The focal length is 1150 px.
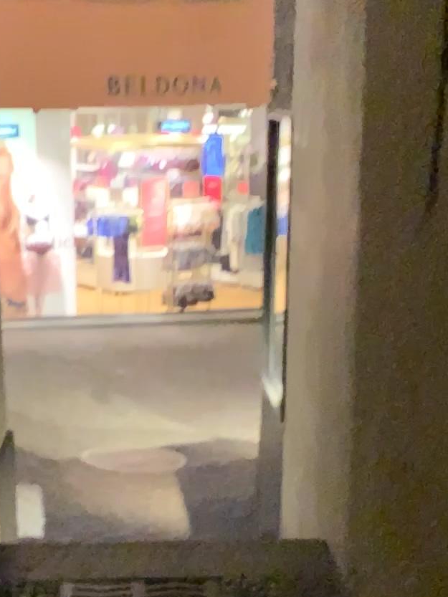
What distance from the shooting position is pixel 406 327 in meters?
2.72

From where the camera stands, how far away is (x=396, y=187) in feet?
9.35

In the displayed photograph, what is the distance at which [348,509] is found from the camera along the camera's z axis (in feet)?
12.5

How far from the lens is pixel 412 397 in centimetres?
266
